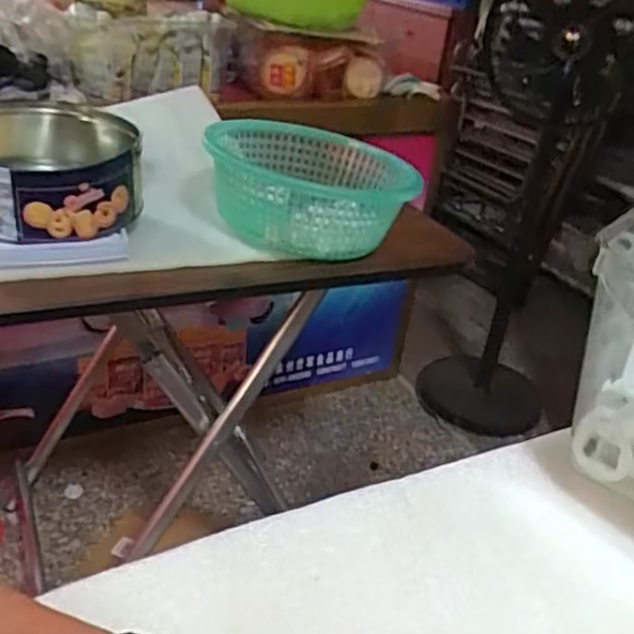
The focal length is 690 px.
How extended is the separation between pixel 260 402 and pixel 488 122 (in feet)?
3.877

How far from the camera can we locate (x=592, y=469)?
0.385 m

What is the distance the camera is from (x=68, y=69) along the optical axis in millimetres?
1220

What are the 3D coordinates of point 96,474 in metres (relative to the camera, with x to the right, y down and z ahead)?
(-0.452, 0.321, 1.412)

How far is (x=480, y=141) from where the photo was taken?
218.3cm

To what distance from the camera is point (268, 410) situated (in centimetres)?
166.9

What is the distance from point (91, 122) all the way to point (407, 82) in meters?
0.894

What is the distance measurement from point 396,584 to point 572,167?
72.99 inches

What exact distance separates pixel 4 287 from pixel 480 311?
1.473 meters

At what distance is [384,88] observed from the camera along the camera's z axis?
1473 millimetres

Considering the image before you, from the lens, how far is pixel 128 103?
114.9 cm

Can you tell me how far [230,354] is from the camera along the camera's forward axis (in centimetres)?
153.0

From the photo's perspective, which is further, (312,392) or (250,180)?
(312,392)

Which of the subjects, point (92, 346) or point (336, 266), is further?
point (92, 346)

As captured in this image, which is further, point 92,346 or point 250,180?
point 92,346

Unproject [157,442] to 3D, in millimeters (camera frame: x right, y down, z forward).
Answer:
(-345, 270, 1492)

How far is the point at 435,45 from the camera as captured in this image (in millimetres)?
2567

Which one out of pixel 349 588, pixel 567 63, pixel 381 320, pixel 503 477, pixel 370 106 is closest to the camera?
pixel 349 588

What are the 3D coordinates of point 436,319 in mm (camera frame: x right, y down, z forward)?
(329, 6, 1920)

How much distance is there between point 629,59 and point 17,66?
144.6cm

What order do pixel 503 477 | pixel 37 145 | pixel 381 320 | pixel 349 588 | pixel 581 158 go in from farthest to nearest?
pixel 581 158
pixel 381 320
pixel 37 145
pixel 503 477
pixel 349 588

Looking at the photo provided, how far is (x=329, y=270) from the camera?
0.749 m

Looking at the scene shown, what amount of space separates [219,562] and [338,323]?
50.26 inches
